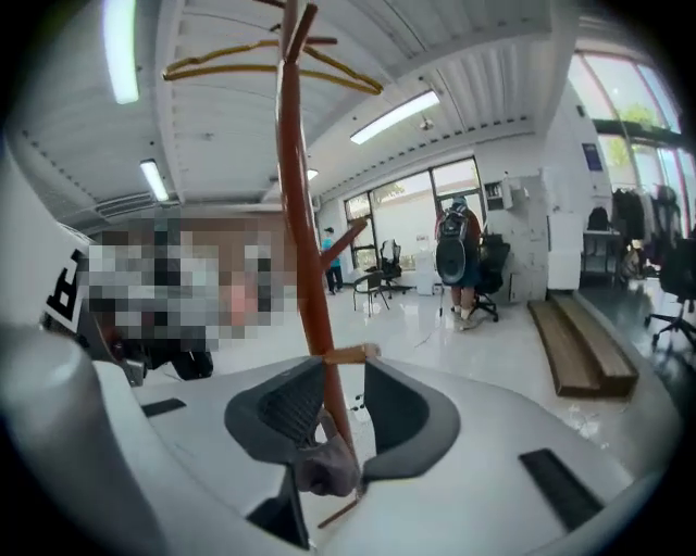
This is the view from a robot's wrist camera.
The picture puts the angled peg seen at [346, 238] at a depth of 0.2 m.
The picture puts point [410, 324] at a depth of 2.1 m.
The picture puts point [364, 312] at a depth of 2.8 m.
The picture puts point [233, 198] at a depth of 3.5 m.
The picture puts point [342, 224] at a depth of 4.7 m.
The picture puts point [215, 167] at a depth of 2.1 m.
